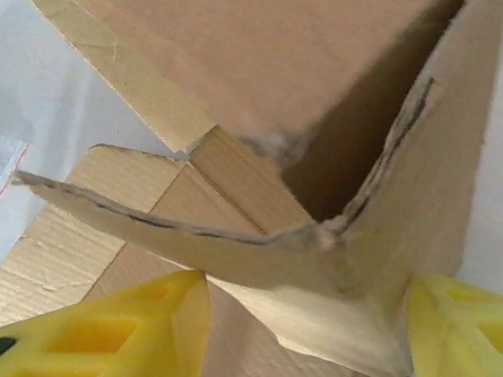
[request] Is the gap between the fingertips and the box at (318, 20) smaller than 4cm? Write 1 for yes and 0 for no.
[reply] 0
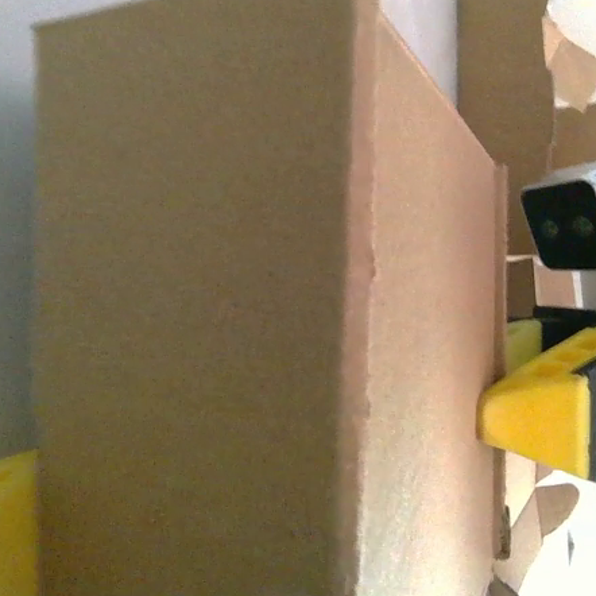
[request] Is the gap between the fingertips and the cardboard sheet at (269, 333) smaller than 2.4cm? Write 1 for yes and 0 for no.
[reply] 0
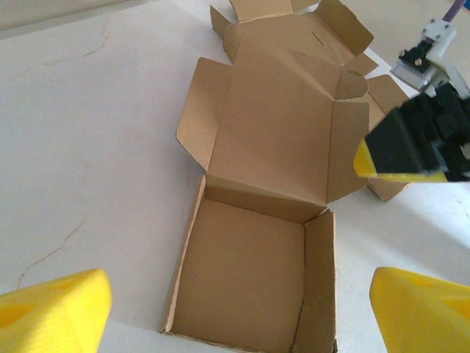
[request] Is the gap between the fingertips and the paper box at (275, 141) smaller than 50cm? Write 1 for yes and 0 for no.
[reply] 1
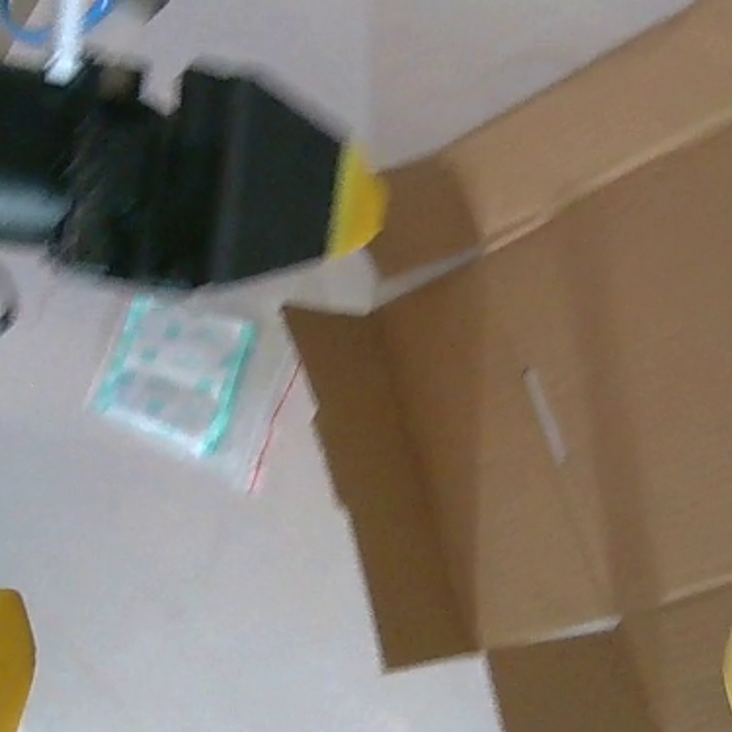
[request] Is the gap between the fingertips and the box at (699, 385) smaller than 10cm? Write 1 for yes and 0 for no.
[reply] 0
